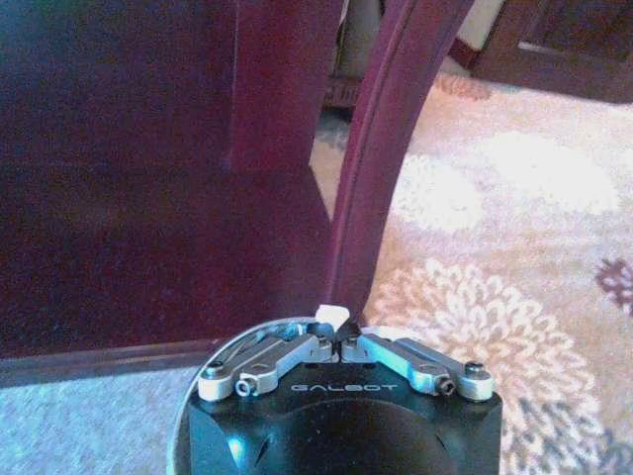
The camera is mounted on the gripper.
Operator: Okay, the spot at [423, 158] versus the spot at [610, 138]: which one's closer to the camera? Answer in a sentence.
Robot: Of the spot at [610, 138] and the spot at [423, 158], the one nearer the lens is the spot at [423, 158].
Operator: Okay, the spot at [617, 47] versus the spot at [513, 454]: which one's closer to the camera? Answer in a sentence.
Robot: Of the spot at [513, 454] and the spot at [617, 47], the one nearer the lens is the spot at [513, 454].
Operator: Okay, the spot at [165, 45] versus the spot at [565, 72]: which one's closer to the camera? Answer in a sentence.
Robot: Of the spot at [565, 72] and the spot at [165, 45], the one nearer the lens is the spot at [165, 45].
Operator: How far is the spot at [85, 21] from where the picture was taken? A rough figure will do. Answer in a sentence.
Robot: Measured from the camera, the spot at [85, 21] is 61 centimetres away.
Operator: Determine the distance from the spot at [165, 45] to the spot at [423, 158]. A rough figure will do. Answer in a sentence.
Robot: Taking depth into account, the spot at [165, 45] and the spot at [423, 158] are 79 centimetres apart.
